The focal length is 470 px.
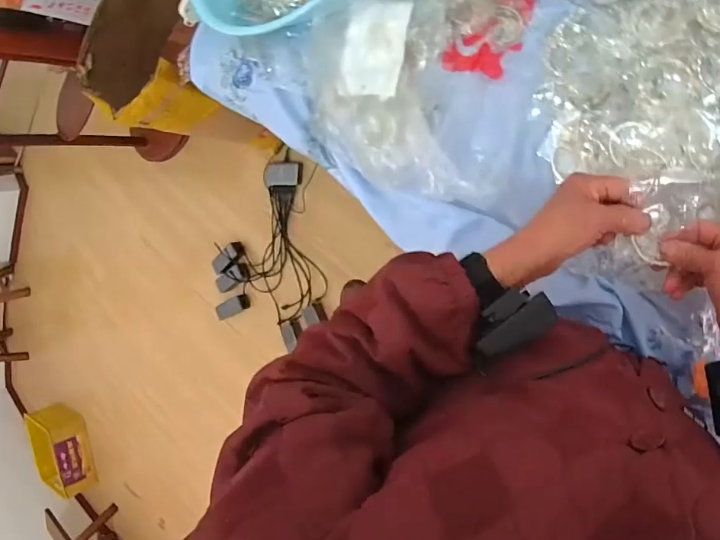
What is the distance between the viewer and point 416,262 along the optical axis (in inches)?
14.66

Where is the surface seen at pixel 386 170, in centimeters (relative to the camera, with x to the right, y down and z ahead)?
(2.7, -11.1, 51.5)

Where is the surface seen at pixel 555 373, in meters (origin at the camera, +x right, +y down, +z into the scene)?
(0.139, 0.075, 0.311)

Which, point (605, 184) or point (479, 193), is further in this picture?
point (479, 193)

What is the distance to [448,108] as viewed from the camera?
53.6 centimetres

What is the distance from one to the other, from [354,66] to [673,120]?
37.5 centimetres

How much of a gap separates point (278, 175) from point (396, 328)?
129.3 centimetres

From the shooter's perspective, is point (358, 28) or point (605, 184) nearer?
point (605, 184)

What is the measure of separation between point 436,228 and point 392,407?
262 millimetres

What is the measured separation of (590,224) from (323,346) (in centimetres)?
23.0

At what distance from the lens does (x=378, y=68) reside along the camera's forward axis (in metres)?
0.530

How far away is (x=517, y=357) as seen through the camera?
0.345 m

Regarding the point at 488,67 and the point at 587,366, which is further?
the point at 488,67

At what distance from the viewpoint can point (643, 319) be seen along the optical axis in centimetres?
45.3

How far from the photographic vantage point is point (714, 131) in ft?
1.165

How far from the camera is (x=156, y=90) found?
957 millimetres

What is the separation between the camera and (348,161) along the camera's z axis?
59.1cm

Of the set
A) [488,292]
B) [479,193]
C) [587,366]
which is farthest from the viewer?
[479,193]

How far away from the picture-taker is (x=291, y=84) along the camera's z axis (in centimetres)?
61.9

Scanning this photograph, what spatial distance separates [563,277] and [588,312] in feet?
0.160

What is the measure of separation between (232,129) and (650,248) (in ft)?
5.164

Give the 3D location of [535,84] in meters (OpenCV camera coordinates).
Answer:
(0.193, -0.221, 0.487)

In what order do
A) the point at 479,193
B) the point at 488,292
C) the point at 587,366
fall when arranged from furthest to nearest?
the point at 479,193, the point at 488,292, the point at 587,366
